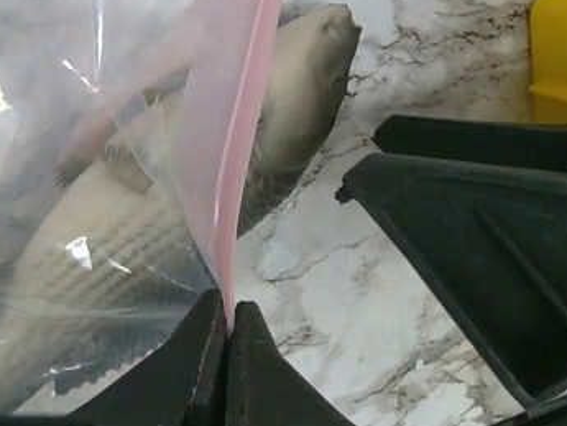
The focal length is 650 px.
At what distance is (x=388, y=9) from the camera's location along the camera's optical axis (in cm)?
25.9

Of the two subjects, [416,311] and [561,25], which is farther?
[416,311]

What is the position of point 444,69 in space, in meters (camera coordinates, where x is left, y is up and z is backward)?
(-0.070, 0.062, -0.287)

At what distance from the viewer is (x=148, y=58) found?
21.5 cm

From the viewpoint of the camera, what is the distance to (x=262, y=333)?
116mm

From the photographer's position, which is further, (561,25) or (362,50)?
(561,25)

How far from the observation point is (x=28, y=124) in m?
0.203

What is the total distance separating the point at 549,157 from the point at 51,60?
0.183m

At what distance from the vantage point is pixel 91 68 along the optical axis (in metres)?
0.207

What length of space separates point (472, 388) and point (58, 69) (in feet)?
1.034

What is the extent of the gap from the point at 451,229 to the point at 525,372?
0.044m

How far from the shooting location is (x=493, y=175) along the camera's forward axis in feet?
0.562

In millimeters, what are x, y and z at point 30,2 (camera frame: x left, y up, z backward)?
(76, 63, -190)

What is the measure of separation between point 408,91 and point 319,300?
0.102 metres

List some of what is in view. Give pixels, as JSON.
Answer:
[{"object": "pink zipper", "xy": [247, 46]}]

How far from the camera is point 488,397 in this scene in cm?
41.7

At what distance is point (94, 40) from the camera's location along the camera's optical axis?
20.5 cm

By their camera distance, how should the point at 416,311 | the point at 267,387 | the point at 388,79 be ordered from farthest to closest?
1. the point at 416,311
2. the point at 388,79
3. the point at 267,387
